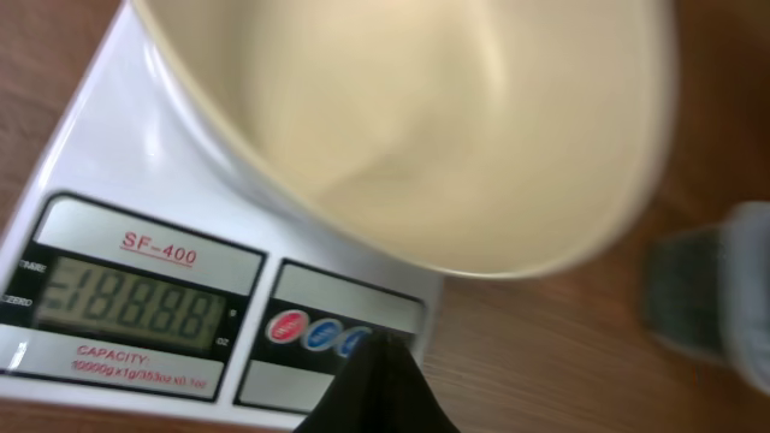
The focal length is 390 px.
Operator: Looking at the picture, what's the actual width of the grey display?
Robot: approximately 0.020 metres
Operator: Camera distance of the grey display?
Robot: approximately 0.125 metres
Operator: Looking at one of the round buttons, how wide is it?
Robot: approximately 0.012 metres
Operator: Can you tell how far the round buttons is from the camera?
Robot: approximately 0.152 metres
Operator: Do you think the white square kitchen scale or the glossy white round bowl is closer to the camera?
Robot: the white square kitchen scale
